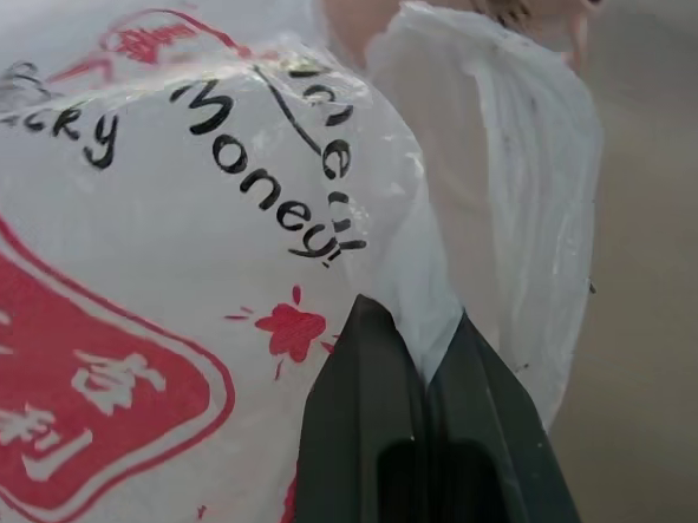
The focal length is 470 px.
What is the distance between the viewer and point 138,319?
151mm

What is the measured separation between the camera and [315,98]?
0.334ft

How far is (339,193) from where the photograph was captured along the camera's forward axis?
0.305 feet

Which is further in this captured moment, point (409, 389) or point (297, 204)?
point (297, 204)

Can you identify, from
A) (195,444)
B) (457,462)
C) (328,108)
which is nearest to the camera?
(457,462)

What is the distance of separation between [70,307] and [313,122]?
0.366 ft

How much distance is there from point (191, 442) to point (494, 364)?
0.098 metres

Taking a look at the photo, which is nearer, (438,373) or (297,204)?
(438,373)

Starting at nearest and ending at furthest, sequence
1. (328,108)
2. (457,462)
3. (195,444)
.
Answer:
(457,462), (328,108), (195,444)

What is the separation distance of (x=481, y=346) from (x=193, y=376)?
94mm

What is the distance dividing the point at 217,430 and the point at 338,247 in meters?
0.067

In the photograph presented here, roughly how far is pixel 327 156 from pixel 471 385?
5.6cm

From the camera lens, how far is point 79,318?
15.5 centimetres

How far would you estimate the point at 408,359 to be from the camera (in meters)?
0.072

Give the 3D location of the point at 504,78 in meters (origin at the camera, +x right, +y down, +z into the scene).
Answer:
(0.034, -0.040, 0.100)

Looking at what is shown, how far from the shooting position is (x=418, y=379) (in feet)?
0.231

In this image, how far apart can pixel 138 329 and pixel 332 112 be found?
9.8 cm

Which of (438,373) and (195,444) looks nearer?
(438,373)

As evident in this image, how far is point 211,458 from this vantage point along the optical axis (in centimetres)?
13.0

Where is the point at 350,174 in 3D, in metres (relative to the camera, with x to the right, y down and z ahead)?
(0.000, -0.017, 0.092)

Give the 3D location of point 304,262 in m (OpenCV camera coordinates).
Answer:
(-0.011, 0.000, 0.111)

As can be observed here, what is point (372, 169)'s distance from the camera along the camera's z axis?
0.294 feet

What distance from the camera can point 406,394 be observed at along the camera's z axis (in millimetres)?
66
